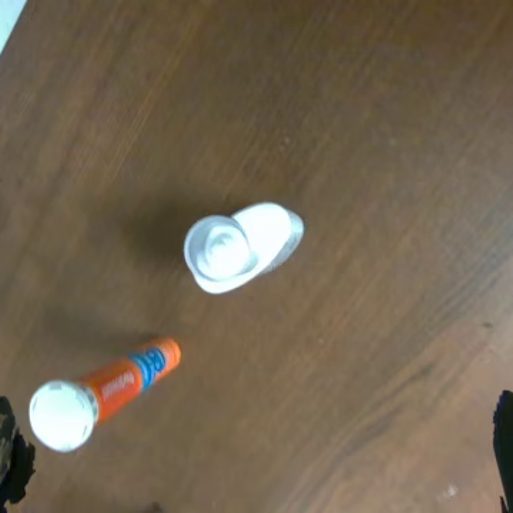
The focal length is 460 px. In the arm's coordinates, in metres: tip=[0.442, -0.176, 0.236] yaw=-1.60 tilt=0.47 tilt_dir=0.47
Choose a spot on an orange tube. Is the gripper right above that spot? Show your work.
Orange tube: at (103, 392)
Where the gripper would land: (321, 298)
Gap right in the image ≈ -0.107 m
Gap up in the image ≈ -0.042 m
Image right, in the arm's axes = (cos(yaw), sin(yaw)) = (cos(-1.60), sin(-1.60)) = (-0.029, -1.000)
Image up, in the arm's axes = (-sin(yaw), cos(yaw)) = (1.000, -0.029)
Move = gap right × image right + gap up × image up = -0.107 × (-0.029, -1.000) + (-0.042) × (1.000, -0.029) = (-0.039, 0.108) m
Target = tip + move = (0.442, -0.176) + (-0.039, 0.108) = (0.403, -0.068) m
Length of the move = √((-0.039)² + 0.108²) = 0.115 m
Lined up (within 0.02 m)? 0.115 ≥ 0.02, so no
